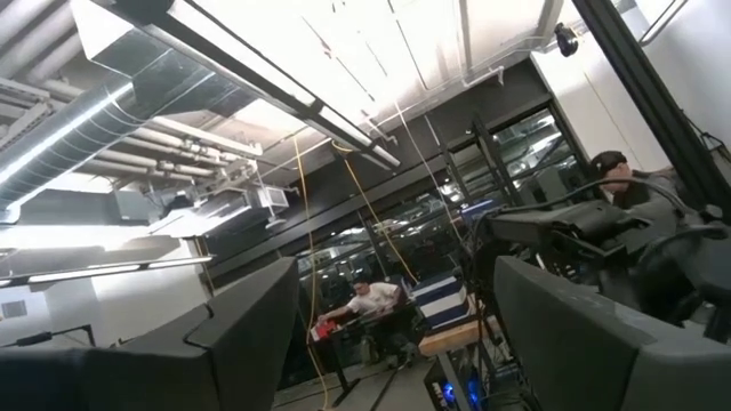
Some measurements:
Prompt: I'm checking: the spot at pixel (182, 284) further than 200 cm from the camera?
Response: Yes

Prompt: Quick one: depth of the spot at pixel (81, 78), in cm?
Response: Its depth is about 244.5 cm.

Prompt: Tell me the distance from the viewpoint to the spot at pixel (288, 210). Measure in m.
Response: Close to 5.154 m.

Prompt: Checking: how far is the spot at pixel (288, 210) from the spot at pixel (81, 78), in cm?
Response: Close to 296.6 cm.

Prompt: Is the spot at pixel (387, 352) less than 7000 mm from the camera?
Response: Yes

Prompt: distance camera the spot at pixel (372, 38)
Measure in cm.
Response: That's 321.8 cm.

